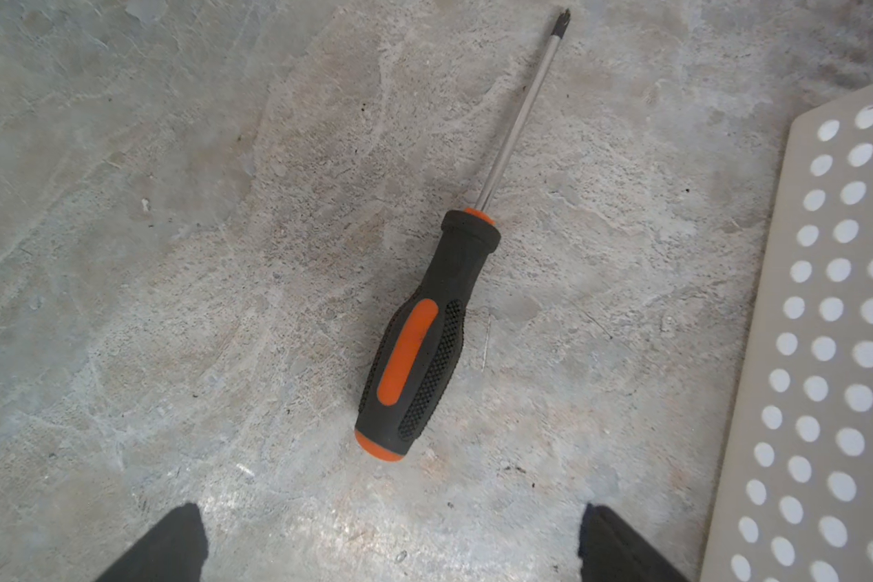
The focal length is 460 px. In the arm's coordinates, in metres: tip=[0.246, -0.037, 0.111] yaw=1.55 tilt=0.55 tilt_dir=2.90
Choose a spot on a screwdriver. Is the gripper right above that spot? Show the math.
Screwdriver: pixel (420, 348)
Spot straight below the gripper: (376, 405)
Error right in the picture ~ 0.016 m
Error up in the picture ~ 0.019 m
Picture right, in the arm's axes = (cos(yaw), sin(yaw)) = (cos(1.55), sin(1.55)) = (0.021, 1.000)
Picture up, in the arm's axes = (-sin(yaw), cos(yaw)) = (-1.000, 0.021)
Move = error right * picture right + error up * picture up = 0.016 * (0.021, 1.000) + 0.019 * (-1.000, 0.021) = (-0.019, 0.016) m
New position = tip + move = (0.246, -0.037) + (-0.019, 0.016) = (0.227, -0.021) m
Length of the move = sqrt((-0.019)**2 + 0.016**2) = 0.025 m
Lined up (within 0.02 m)? 0.025 >= 0.02, so no
